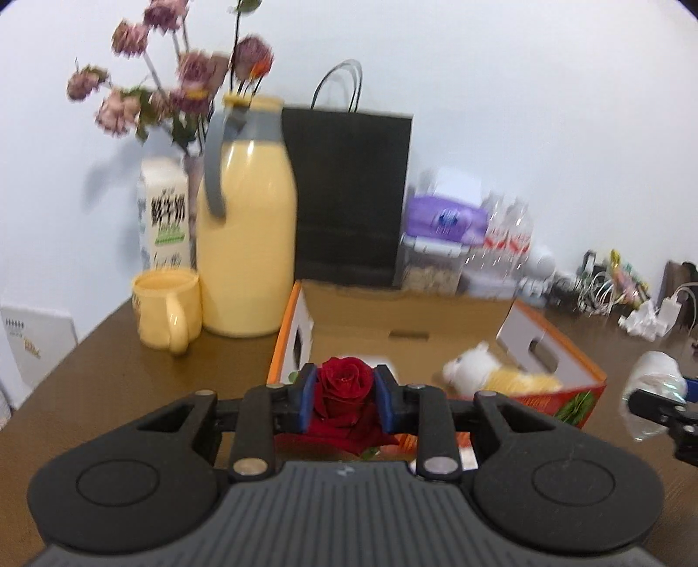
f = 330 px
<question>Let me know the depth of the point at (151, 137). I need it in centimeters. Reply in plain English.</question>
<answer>From where the picture was taken, the point at (151, 137) is about 54 centimeters away.</answer>
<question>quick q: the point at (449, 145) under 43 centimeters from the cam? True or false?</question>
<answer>False</answer>
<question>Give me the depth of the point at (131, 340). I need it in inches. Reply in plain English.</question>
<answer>The distance between the lens and the point at (131, 340) is 15 inches.</answer>
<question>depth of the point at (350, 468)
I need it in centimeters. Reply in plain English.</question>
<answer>The depth of the point at (350, 468) is 6 centimeters.</answer>
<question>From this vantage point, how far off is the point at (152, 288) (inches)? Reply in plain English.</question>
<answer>The point at (152, 288) has a depth from the camera of 16 inches.</answer>
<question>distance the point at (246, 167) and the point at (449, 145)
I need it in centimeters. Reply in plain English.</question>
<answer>The distance from the point at (246, 167) to the point at (449, 145) is 43 centimeters.</answer>
